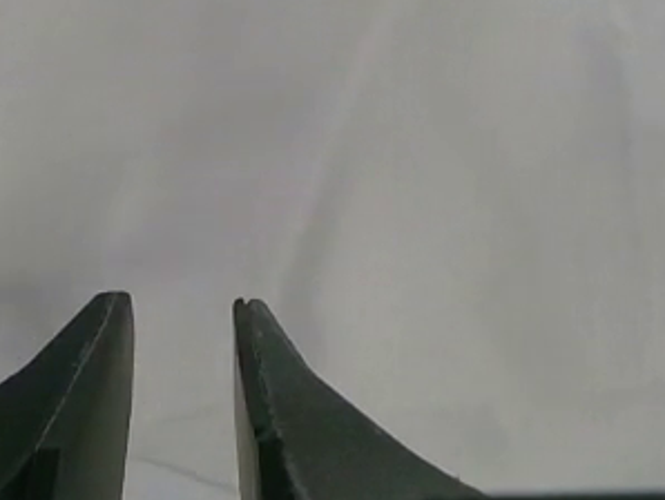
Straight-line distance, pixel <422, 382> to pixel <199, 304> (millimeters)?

Approx. 70 mm.

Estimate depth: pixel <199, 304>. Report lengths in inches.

Approx. 9.4 in.

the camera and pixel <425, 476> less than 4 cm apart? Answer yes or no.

No.

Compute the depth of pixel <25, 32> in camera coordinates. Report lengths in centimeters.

Approx. 20.1 cm.

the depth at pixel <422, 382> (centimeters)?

Approx. 26.2 cm.

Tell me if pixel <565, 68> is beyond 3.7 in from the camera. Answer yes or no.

Yes.

